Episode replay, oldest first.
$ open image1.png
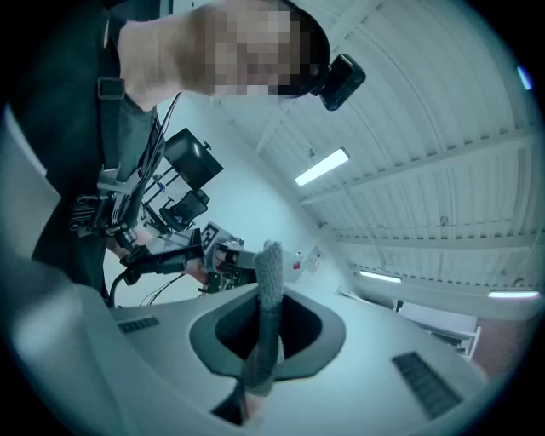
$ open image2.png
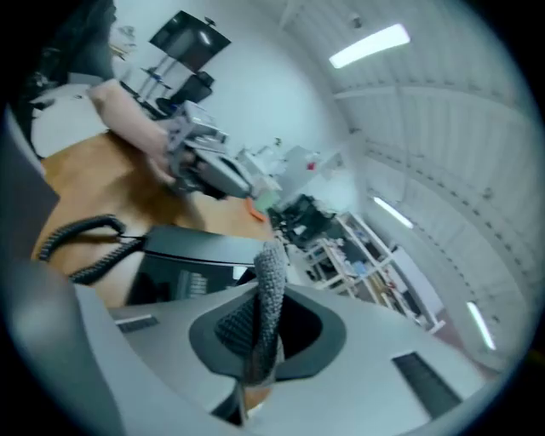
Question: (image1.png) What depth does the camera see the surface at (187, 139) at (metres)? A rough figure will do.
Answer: around 2.2 metres

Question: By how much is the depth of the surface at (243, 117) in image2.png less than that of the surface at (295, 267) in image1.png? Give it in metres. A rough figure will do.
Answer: 0.7 metres

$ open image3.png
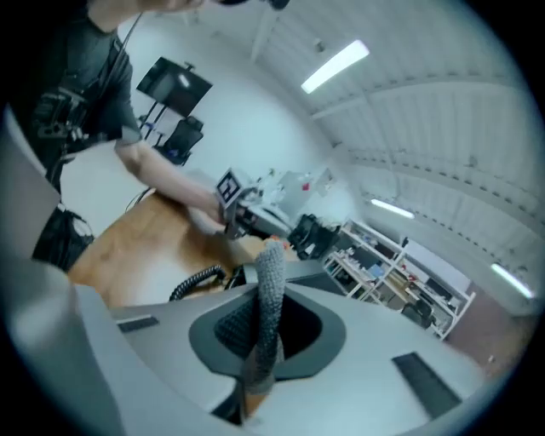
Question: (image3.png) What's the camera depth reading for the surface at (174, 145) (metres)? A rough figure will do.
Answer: around 1.8 metres

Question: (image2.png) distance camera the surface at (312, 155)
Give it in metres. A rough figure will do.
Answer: around 2.1 metres

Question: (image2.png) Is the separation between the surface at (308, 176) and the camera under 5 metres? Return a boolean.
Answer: true

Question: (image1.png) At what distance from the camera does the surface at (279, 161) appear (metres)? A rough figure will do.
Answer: around 3.0 metres

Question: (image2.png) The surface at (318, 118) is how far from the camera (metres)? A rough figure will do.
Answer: around 2.2 metres

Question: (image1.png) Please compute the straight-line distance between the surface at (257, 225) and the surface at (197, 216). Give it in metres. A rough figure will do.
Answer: around 1.3 metres

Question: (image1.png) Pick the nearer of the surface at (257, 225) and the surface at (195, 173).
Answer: the surface at (195, 173)

